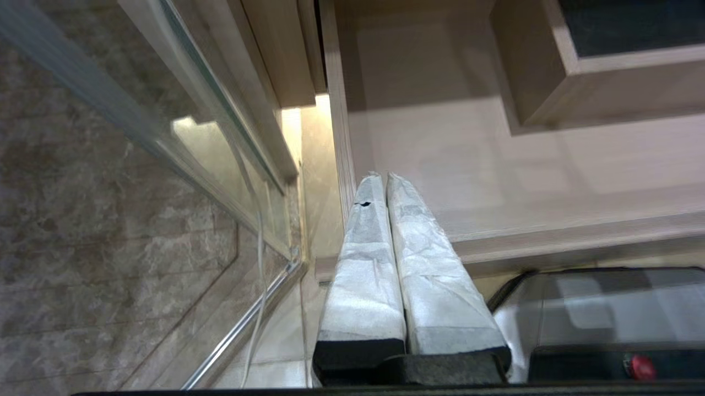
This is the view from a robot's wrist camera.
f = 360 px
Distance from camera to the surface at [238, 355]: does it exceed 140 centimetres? nope
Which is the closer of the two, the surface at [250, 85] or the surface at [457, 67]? the surface at [250, 85]
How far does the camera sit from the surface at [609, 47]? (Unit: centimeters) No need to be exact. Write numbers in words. thirty-six centimetres
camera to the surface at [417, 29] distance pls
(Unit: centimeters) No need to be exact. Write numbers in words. fifty centimetres
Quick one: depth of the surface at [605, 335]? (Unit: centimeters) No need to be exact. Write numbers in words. thirty-nine centimetres
